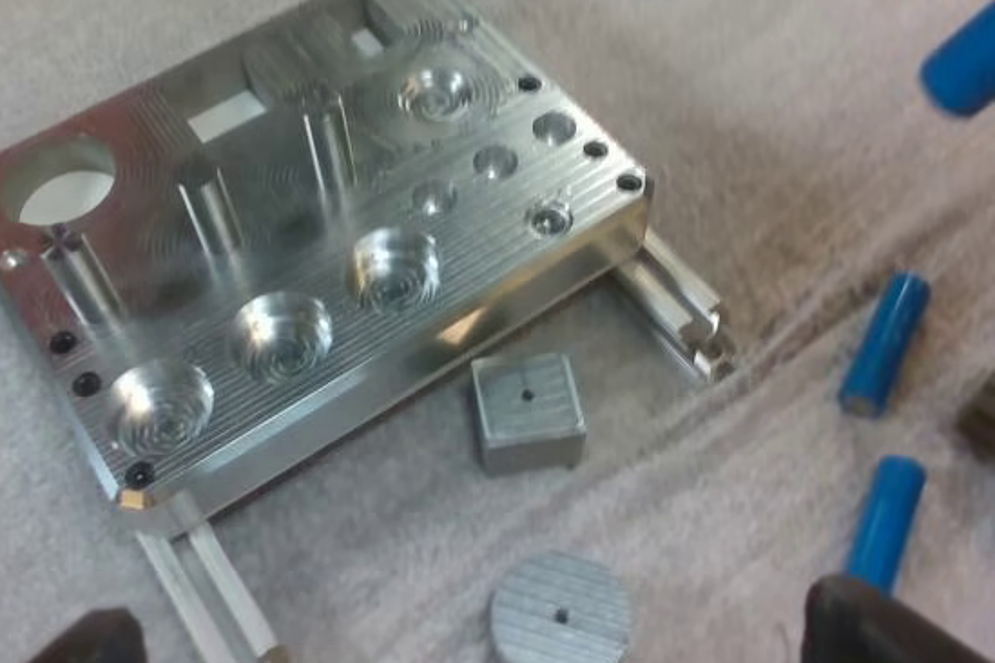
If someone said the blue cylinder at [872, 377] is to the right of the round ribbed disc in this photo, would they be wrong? No
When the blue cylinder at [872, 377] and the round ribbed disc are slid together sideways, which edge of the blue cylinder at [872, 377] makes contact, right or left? Left
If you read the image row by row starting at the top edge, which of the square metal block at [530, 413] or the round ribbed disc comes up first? The square metal block
